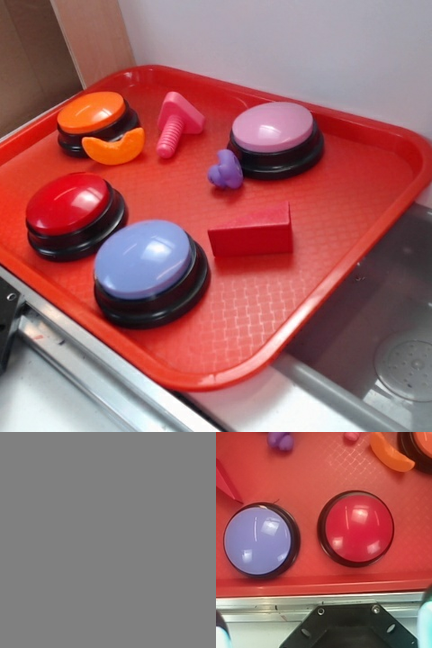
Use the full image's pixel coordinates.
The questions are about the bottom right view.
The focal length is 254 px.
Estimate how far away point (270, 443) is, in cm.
27.9
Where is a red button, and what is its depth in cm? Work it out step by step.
Position in the image: (355, 528)
Edge pixels: (329, 555), (382, 502)
Span in pixels = √((382 - 329)² + (555 - 502)²) = 75 px
True span ≈ 8.3 cm
Depth = focal length · true span / span in pixels = 254 · 8.3 / 75 = 28.1 cm
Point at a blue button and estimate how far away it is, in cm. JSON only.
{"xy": [260, 540], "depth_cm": 26.3}
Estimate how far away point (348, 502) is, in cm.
27.5
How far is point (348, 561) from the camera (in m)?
0.279
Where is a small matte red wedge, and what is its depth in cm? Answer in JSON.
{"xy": [217, 474], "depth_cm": 27.1}
